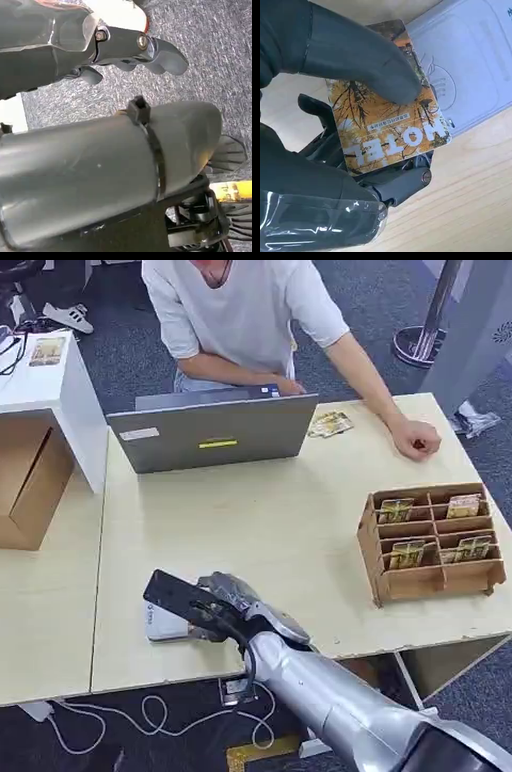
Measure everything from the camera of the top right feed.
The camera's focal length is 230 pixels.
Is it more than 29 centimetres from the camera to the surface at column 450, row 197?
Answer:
no
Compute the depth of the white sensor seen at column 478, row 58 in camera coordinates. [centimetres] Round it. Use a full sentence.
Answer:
Along the camera's viewing axis, the white sensor seen at column 478, row 58 is 14 centimetres out.
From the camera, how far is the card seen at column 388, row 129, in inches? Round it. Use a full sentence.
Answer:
Relative to the camera, the card seen at column 388, row 129 sits at a depth of 5 inches.
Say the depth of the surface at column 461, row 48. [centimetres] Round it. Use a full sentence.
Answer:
Relative to the camera, the surface at column 461, row 48 sits at a depth of 14 centimetres.
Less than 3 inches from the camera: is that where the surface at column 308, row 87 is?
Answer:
no
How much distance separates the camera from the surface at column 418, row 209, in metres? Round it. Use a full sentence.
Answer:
The distance between the lens and the surface at column 418, row 209 is 0.23 metres.
